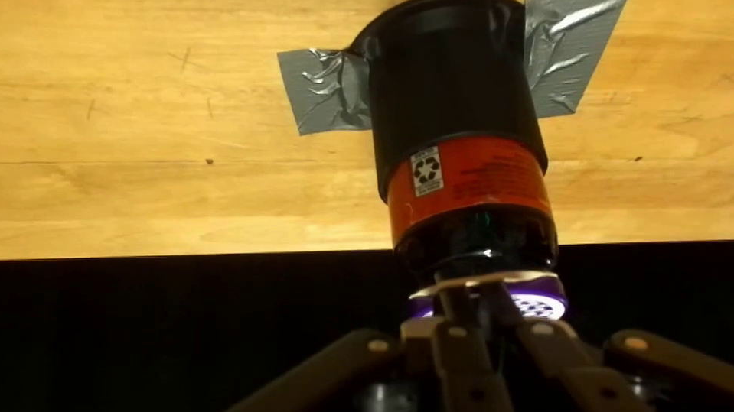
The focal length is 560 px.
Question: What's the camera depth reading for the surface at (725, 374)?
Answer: about 110 millimetres

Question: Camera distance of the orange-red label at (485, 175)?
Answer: about 226 millimetres

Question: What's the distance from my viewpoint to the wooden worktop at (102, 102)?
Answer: about 299 millimetres

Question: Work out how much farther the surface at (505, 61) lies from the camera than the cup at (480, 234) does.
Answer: about 39 millimetres

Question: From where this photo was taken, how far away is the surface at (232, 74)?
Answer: about 288 millimetres

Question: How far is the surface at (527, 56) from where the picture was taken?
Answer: about 287 millimetres

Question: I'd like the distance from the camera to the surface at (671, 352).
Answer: about 118 millimetres

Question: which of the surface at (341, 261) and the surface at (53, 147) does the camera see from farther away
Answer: the surface at (341, 261)

